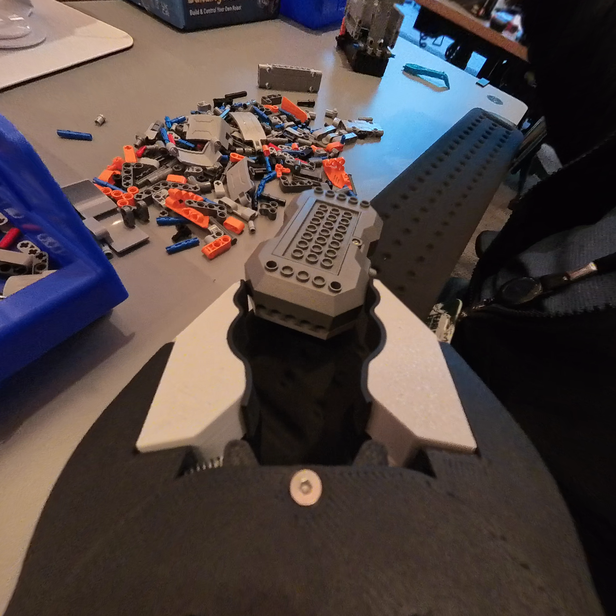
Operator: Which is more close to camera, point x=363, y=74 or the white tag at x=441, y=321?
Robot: the white tag at x=441, y=321
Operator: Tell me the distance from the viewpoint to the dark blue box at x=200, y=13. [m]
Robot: 0.377 m
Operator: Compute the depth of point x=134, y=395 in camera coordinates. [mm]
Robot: 71 mm
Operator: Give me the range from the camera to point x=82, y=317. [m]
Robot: 0.125 m
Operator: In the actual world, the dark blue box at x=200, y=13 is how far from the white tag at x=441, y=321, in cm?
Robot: 54.1 cm
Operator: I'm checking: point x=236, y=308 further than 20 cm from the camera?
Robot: no
